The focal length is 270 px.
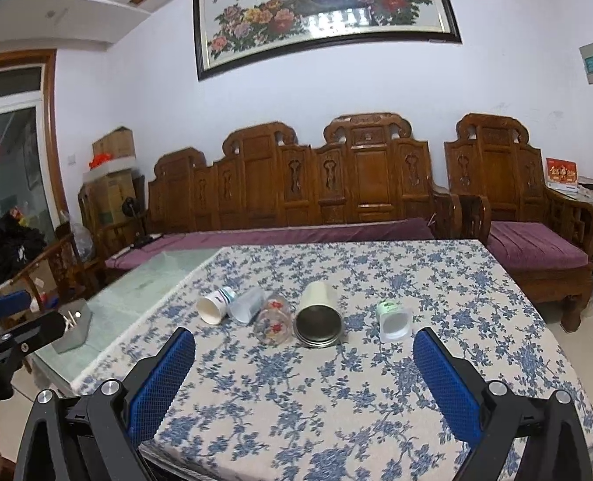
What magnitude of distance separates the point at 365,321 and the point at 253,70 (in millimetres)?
1753

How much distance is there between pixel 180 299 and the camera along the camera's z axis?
717 millimetres

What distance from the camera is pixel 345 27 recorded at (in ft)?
4.25

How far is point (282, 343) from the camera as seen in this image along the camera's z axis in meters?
0.49

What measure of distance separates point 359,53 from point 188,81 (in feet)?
4.18

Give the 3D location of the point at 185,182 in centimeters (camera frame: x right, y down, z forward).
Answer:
(-84.5, -45.2, 191.1)

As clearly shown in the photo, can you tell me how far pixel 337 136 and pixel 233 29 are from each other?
1.15m

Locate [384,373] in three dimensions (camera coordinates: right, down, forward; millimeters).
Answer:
(141, 213, 378)

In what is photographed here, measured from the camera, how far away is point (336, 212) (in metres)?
1.59

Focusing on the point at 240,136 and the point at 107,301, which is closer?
the point at 107,301

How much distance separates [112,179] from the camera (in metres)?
1.78

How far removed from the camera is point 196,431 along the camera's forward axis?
305mm

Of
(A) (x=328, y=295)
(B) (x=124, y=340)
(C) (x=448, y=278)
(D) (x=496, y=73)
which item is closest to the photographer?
(A) (x=328, y=295)

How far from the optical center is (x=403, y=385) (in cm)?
34.4

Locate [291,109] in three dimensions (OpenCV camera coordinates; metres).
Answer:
(-0.035, -0.848, 1.590)

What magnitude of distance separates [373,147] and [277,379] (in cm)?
141.2

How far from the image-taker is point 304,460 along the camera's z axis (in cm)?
25.4

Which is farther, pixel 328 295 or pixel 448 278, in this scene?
pixel 448 278

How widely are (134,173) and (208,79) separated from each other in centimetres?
108.0

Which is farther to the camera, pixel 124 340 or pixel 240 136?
pixel 240 136

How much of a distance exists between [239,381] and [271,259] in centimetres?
53.1

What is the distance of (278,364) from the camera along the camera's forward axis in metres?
0.44

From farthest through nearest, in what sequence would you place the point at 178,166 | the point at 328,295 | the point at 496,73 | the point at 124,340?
the point at 178,166 > the point at 496,73 > the point at 124,340 > the point at 328,295
